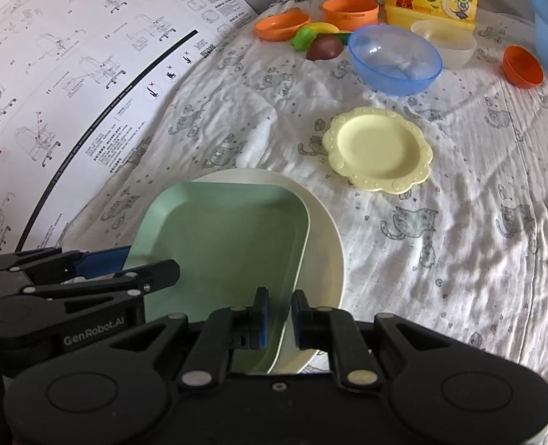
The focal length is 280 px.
how much farther the spot at (401, 229) is than the spot at (192, 361) ... 13.9 cm.
viewer distance to the green square plate seen at (223, 250) ... 18.6 cm.
the spot at (393, 306) depth value ... 17.6 cm.
point-to-point distance the green square plate seen at (223, 250)–the spot at (393, 306) ... 12.3 cm.
the spot at (292, 209) distance to camera ... 18.3 cm.
the spot at (155, 371) distance from viewpoint ... 5.4 cm.
